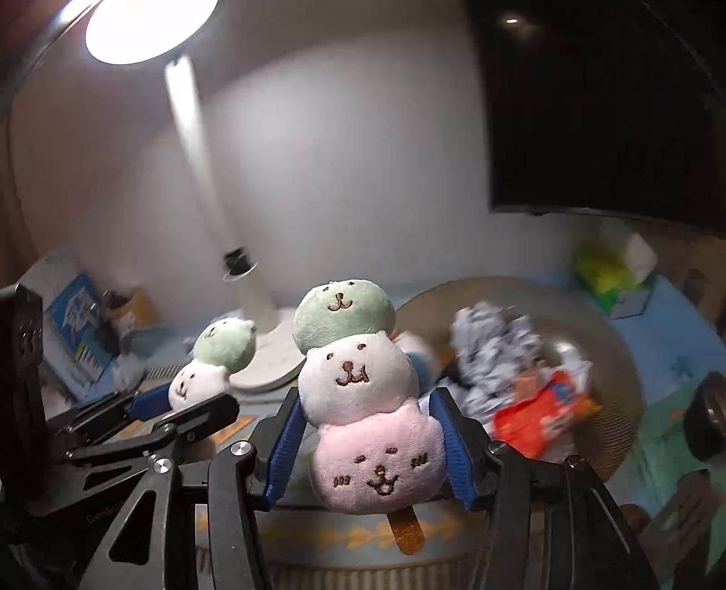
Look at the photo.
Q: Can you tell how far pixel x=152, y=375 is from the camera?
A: 392 mm, roughly.
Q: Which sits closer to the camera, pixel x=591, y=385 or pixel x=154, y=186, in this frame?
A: Pixel x=591, y=385 is the nearer one.
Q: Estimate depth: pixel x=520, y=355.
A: 265 mm, roughly.
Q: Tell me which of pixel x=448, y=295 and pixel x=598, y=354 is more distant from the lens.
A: Pixel x=448, y=295 is further away.
